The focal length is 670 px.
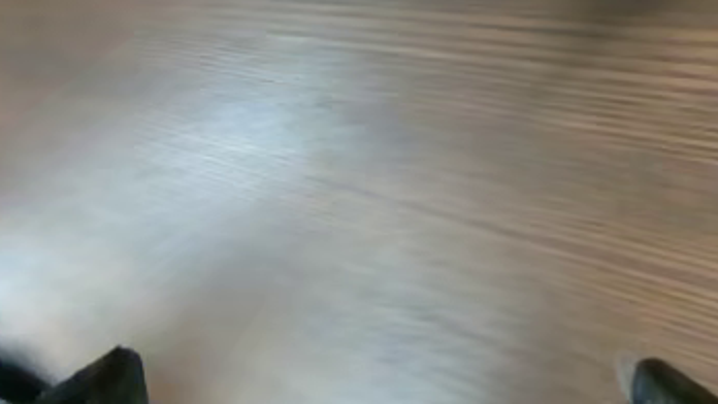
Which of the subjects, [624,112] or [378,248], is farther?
[378,248]

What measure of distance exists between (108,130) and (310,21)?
0.425 feet

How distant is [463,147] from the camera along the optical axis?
162 mm

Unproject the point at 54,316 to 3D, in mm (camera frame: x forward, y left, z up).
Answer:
(427, 186, -69)

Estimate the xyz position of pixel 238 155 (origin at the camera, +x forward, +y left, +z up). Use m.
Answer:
(0.221, 0.039, 0.016)

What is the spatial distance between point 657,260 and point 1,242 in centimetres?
39.3

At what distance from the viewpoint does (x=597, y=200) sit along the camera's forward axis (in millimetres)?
146

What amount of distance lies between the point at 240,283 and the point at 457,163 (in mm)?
126

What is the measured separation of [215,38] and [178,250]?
113 mm

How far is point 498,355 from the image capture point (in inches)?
7.61

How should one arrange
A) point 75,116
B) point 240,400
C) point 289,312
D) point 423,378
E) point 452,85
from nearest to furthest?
point 452,85
point 423,378
point 289,312
point 75,116
point 240,400

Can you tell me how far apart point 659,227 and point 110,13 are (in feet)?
0.602

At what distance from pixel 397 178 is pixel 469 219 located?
2.3 cm

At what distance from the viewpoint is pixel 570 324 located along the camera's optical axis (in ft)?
0.558

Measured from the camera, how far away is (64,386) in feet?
0.271

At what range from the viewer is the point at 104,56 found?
0.241 meters

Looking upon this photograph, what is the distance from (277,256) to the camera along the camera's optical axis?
0.237 m

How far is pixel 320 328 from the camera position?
9.60 inches

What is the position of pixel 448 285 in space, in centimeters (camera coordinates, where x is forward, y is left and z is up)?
(19.1, -2.6, -2.3)

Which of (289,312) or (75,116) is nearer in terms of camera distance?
(289,312)

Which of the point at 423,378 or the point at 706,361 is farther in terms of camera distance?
the point at 423,378

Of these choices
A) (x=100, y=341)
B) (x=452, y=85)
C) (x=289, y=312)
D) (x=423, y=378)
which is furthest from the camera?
(x=100, y=341)

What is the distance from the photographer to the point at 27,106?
0.982 ft
